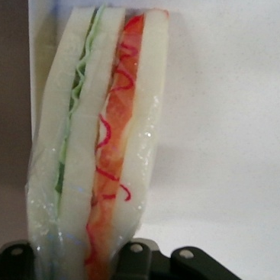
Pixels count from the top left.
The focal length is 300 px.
What's the camera depth reading for the point at <219, 196>?
209 mm.
Depth of the sandwich located at <96, 151> from the viewer?
128 mm.
How far from the camera would you say the point at <55, 176> is?
126 mm.
Is the point at <176, 123> at a shallower depth than the point at <77, 278>? (yes/no)
No.
Who's farther from the camera here, the point at <206, 106> or the point at <273, 182>?
The point at <273, 182>.
From this vantage point, how far off is the point at <157, 49>?
140 mm.
